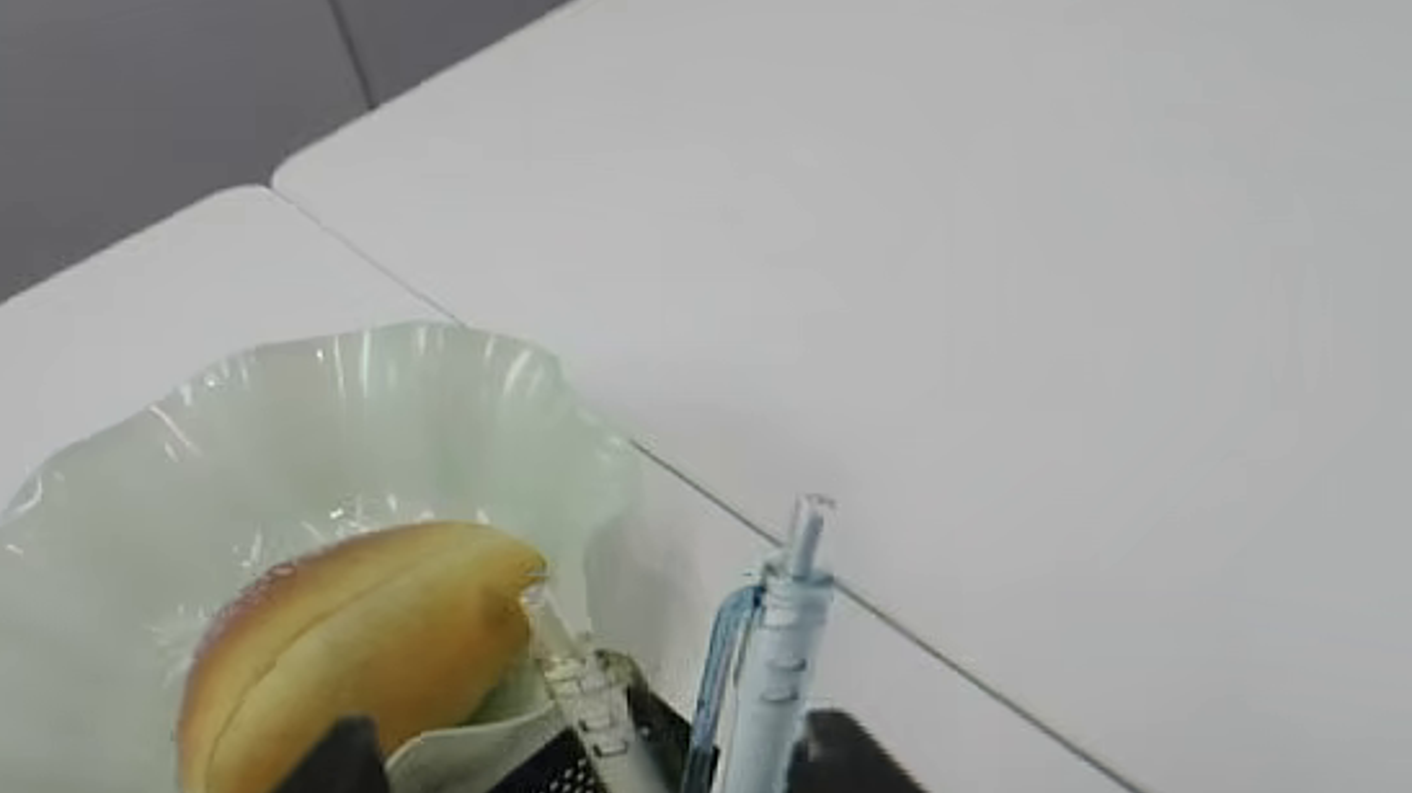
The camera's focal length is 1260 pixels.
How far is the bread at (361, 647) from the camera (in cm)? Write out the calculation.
Actual size ≈ 10.8 cm
Edge pixels: (179, 733), (544, 562)
Size in pixels = √((544 − 179)² + (733 − 562)²) = 403 px
Distance = focal length × actual size ÷ size in pixels = 1260 × 10.8 ÷ 403 = 33.8 cm
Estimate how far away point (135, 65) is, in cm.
103.2
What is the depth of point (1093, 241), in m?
0.458
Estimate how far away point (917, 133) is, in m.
0.546
